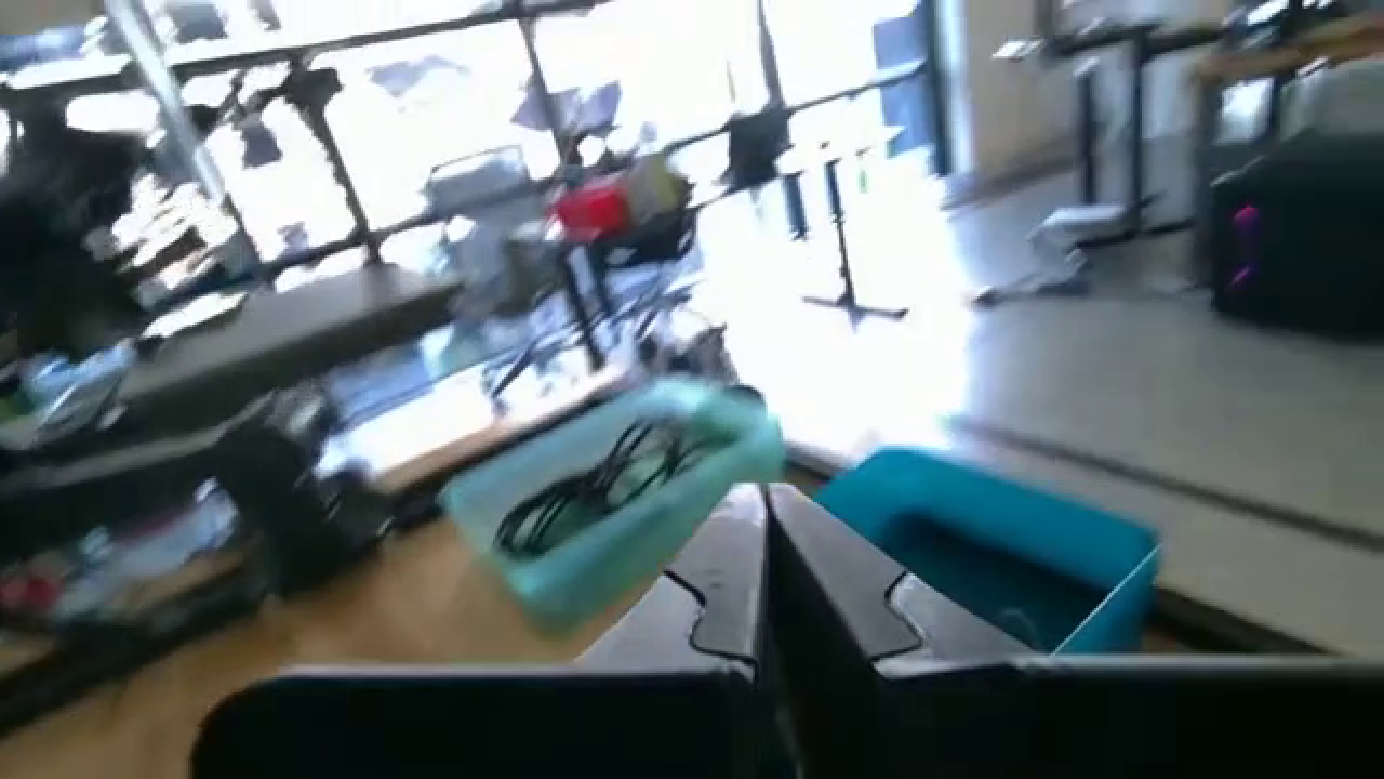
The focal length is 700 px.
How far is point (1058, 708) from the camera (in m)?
0.035
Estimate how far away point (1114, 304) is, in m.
2.913
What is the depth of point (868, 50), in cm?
458.5
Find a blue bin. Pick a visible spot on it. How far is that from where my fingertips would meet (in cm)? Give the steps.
Where the fingertips would meet: pixel (773, 510), depth ≈ 10.9 cm
Blue bin: pixel (1041, 561), depth ≈ 43.3 cm
Forward = object depth - fingertip depth = 43.3 - 10.9 = 32.4 cm
Right of the fingertips ≈ 19.8 cm
Down from the fingertips ≈ 8.8 cm
Total distance = √(forward² + right² + down²) = √(32.4² + 19.8² + 8.8²) = 39.0 cm
